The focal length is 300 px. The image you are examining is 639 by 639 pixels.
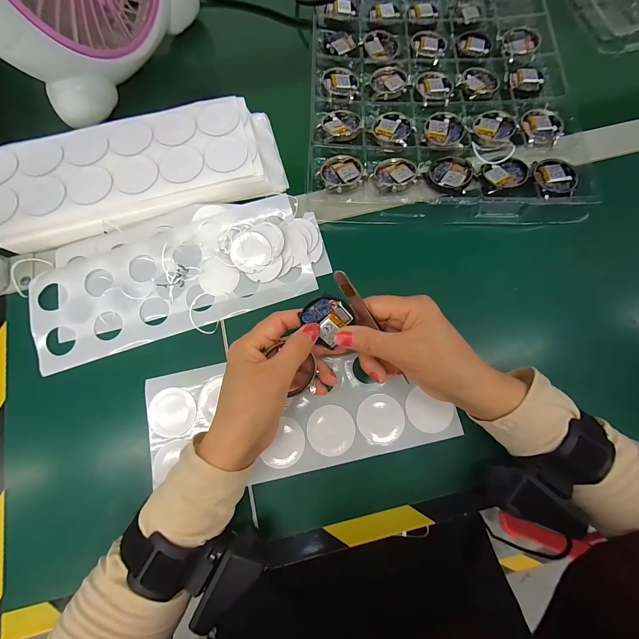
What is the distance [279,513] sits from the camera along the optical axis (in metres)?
0.27

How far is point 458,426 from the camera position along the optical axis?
0.28 metres

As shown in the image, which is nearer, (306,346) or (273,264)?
(306,346)

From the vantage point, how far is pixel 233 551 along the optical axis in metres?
0.21

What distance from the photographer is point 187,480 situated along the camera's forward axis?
20.2 centimetres

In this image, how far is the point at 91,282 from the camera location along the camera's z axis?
1.015ft

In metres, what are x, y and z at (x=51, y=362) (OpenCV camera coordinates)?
(-0.258, 0.041, 0.293)

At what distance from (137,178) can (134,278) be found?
10.0 cm

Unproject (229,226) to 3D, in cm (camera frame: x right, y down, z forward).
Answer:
(-9.4, -9.7, 31.8)

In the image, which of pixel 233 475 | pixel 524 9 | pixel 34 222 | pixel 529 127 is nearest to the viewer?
pixel 233 475

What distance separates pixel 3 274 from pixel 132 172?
6.65 inches

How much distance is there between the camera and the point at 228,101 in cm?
33.2

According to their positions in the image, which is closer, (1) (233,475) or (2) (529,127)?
(1) (233,475)

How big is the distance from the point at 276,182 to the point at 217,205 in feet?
0.24

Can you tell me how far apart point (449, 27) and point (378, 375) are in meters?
0.48

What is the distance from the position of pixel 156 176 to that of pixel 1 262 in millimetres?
182

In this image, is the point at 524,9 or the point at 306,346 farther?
the point at 524,9

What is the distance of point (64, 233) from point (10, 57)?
0.17 meters

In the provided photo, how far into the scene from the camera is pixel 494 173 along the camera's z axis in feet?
1.08

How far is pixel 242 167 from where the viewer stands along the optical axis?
0.31m

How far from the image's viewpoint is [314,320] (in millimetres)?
241

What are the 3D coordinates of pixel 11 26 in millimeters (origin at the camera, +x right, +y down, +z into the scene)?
(-280, -267, 277)

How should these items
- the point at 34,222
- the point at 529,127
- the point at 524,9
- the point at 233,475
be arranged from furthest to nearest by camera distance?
the point at 524,9
the point at 529,127
the point at 34,222
the point at 233,475
